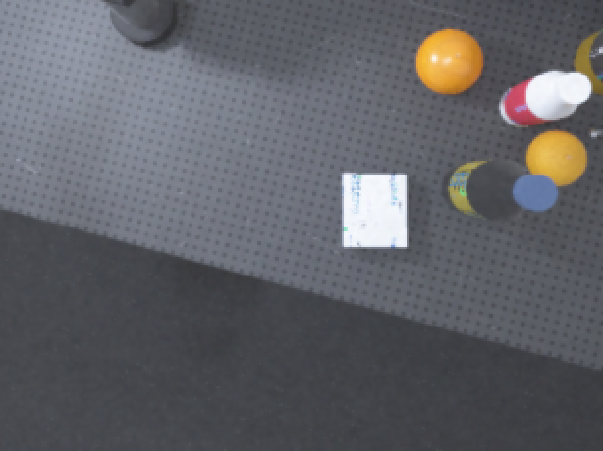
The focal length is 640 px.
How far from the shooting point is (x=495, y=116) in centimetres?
75.3

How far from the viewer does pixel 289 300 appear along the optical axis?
1.60m

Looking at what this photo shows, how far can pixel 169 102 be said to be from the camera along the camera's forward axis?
0.76 meters

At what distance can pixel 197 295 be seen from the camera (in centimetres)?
160.1

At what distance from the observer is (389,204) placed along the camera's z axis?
0.73 meters
